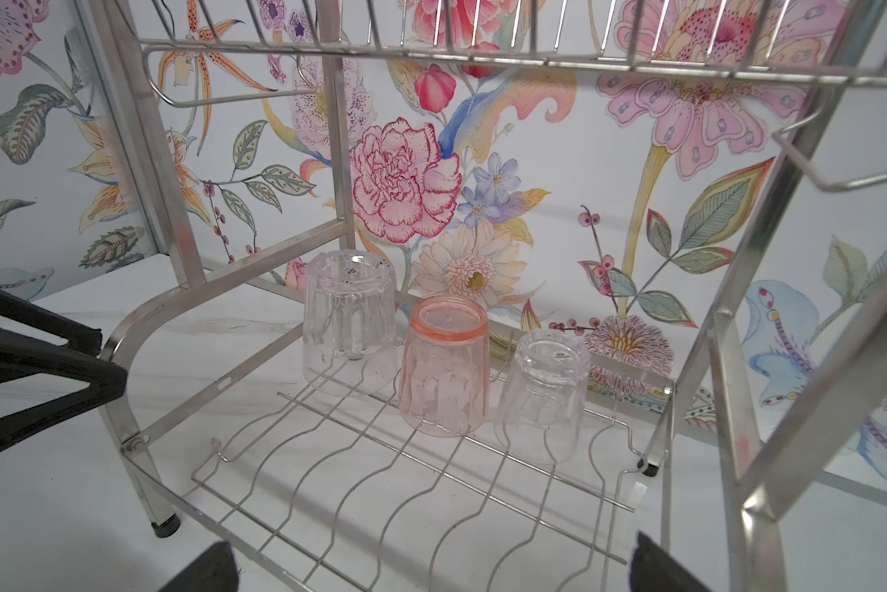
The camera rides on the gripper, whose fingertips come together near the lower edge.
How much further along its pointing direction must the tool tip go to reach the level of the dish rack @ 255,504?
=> Around 16.1 centimetres forward.
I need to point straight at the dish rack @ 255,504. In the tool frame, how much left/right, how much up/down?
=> Move the gripper 13.1 centimetres left and 16.1 centimetres down.
